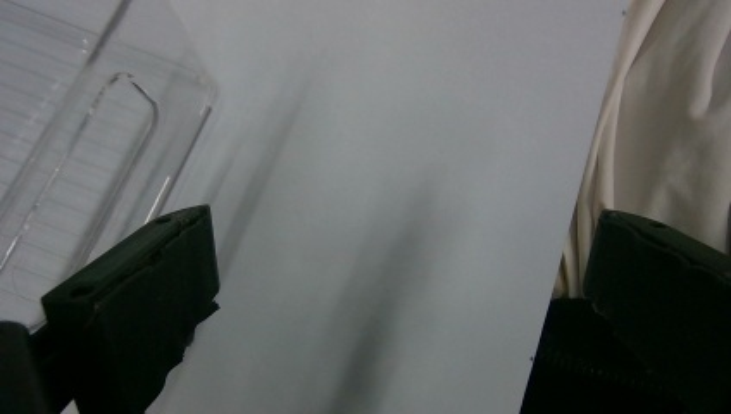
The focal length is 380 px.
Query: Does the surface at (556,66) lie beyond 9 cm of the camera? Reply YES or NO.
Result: YES
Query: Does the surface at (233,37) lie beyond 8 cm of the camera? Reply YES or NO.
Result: YES
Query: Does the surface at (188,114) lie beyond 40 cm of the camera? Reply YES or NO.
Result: NO
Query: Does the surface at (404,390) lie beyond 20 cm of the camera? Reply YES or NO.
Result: NO
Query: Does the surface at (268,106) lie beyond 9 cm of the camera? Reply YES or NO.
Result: YES
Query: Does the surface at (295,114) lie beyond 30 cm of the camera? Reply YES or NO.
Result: NO
